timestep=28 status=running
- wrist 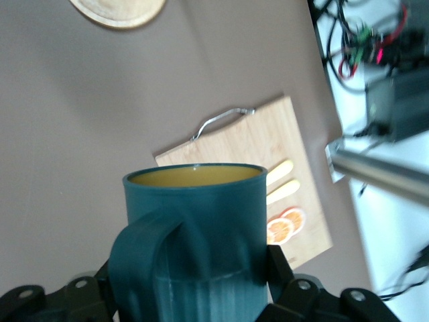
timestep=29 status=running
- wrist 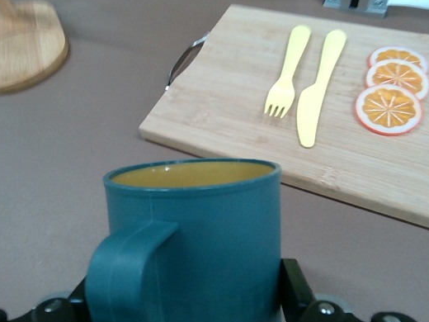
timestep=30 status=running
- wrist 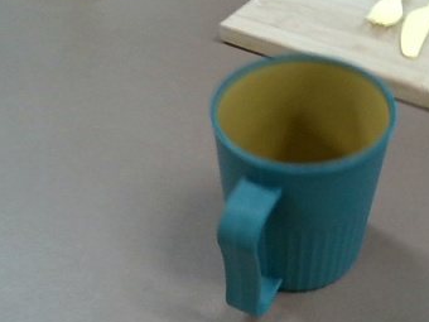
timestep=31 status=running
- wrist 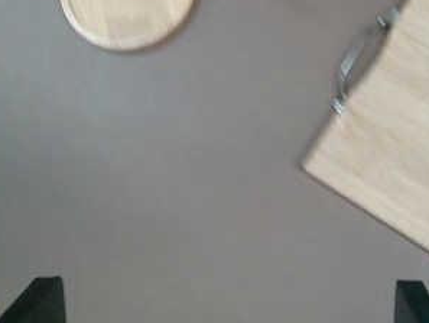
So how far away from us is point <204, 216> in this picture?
0.514 meters.
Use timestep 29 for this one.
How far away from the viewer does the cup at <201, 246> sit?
0.109 meters.
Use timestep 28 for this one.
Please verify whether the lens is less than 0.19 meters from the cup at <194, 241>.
Yes.
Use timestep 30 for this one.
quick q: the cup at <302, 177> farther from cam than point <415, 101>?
No.
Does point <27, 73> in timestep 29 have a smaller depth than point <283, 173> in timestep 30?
No.
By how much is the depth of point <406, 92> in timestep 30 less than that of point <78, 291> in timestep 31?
0.158 meters.
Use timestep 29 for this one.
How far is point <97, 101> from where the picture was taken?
0.374 meters.
